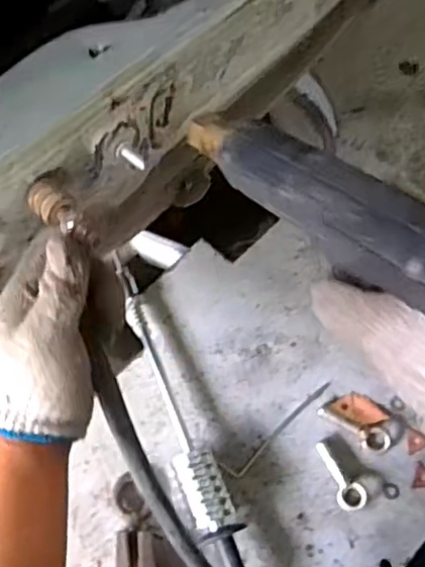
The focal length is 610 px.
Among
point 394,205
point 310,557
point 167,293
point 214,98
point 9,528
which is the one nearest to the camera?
point 394,205

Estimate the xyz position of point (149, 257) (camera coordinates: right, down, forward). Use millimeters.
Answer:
(-130, -53, 1241)

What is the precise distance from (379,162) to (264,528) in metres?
0.653

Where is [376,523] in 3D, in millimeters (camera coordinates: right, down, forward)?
(235, 347, 896)

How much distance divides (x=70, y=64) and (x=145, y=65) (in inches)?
2.11

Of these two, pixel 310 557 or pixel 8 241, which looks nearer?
pixel 8 241

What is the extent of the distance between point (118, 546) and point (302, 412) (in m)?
0.335

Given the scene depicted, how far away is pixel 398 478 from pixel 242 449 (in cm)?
22.9

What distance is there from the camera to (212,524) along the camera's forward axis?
842 mm

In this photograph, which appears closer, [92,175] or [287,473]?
[92,175]

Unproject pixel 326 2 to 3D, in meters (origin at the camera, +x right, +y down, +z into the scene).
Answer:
(0.094, -0.233, 0.519)

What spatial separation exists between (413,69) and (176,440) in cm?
82.0

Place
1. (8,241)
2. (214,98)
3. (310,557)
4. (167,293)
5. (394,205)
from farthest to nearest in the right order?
1. (167,293)
2. (310,557)
3. (214,98)
4. (8,241)
5. (394,205)

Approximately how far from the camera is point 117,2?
0.687m

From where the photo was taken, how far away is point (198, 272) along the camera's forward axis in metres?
1.037

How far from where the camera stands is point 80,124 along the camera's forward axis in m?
0.385

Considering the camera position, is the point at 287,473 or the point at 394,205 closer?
the point at 394,205

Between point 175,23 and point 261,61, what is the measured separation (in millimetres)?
108

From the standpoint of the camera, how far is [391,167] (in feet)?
3.636

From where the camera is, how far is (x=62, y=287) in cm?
36.7

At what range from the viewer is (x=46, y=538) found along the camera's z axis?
377mm

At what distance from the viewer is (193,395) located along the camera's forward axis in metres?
0.952

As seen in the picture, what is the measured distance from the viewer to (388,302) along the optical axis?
1.029 feet
